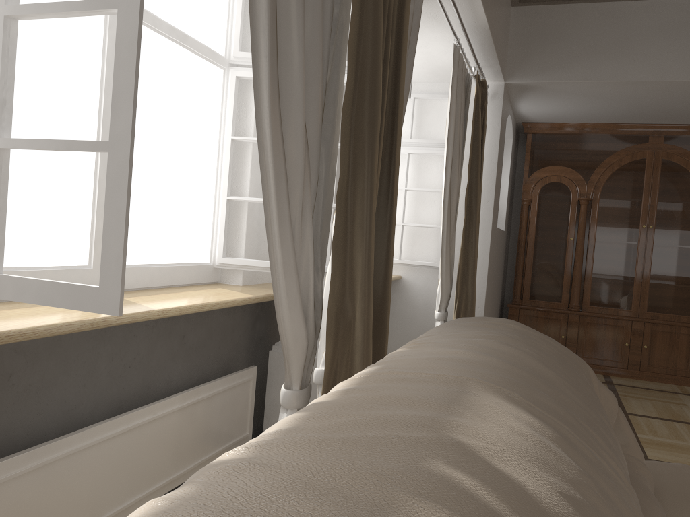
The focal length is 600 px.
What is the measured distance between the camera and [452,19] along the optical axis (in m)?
3.28

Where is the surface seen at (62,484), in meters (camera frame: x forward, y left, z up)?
(1.68, 0.79, -0.63)

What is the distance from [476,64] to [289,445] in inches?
156

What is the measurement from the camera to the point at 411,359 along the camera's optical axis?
2.94ft

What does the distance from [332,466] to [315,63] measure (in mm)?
1271

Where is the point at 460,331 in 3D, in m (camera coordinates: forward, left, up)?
(1.23, -0.24, -0.15)

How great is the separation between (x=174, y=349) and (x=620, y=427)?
5.28ft

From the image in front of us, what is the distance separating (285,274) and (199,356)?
113 cm

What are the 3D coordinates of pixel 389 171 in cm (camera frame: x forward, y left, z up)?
(199, -15, 29)

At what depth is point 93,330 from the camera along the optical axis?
1895mm

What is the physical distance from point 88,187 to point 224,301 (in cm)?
60

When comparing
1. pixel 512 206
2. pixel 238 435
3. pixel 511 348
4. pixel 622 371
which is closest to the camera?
pixel 511 348

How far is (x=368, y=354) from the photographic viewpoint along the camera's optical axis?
1664 mm

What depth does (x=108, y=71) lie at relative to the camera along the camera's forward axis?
201 cm

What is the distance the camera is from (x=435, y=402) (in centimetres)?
63

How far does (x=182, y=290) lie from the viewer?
7.79 ft

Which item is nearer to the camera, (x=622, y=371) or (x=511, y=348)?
(x=511, y=348)

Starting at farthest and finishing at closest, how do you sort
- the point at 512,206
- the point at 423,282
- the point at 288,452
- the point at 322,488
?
the point at 512,206
the point at 423,282
the point at 288,452
the point at 322,488

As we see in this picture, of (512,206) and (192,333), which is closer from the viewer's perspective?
(192,333)

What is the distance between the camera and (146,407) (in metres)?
2.01

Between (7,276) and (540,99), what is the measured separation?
4.44 m

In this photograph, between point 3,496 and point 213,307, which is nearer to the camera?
point 3,496

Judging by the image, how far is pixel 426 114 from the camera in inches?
181
